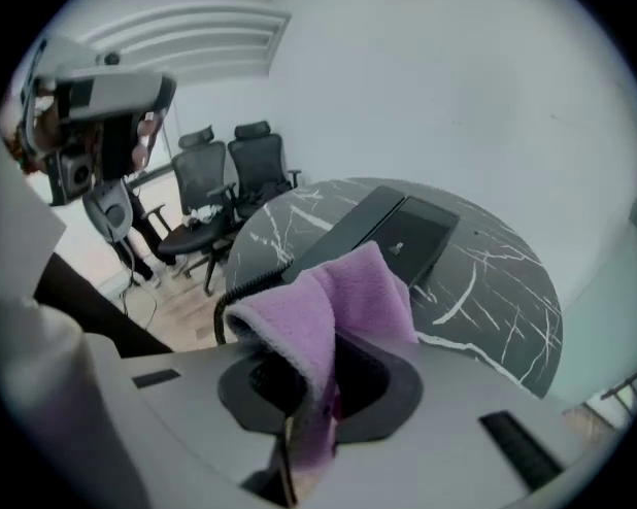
Q1. I want to know how far the spot at pixel (421, 289) is from the camera. I need it in millimetres. No need to be exact.
A1. 188 millimetres.

Q2. I want to know how far the spot at pixel (370, 216) is from the camera. I need it in millimetres. No need to be exact.
A2. 180 millimetres.

Q3. I want to know how far the spot at pixel (409, 278) is from the camera. I need it in millimetres. No need to be exact.
A3. 133 millimetres.

Q4. I want to know how far the spot at pixel (227, 137) is from the camera. I need it in millimetres. No need to be exact.
A4. 1140 millimetres.

Q5. I want to know how far the spot at pixel (242, 281) is from the camera. I need it in millimetres. No need to be exact.
A5. 213 millimetres.

